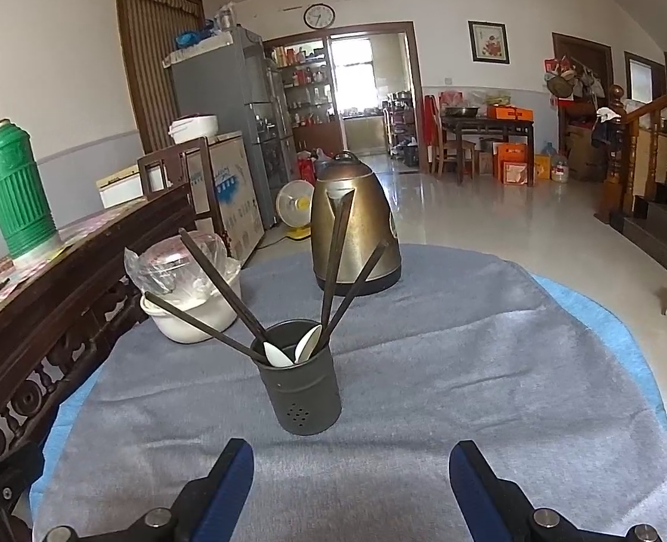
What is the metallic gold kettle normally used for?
Boiling water
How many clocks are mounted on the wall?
One
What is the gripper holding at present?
Nothing
Give me the depth of pixel (547, 470). Measure in millimeters. Use a full sentence.
The image puts pixel (547, 470) at a depth of 262mm.
From the camera, how far is the chopsticks at (234, 300), in millimeters? Use a full sentence.
From the viewpoint of this photo, the chopsticks at (234, 300) are 342mm away.
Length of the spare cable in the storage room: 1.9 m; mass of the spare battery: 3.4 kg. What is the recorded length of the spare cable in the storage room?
The recorded length of the spare cable is 1.9 m.
Depth check: is the spoons at (278, 355) in front of pixel (316, 143) from the camera's point of view?
Yep
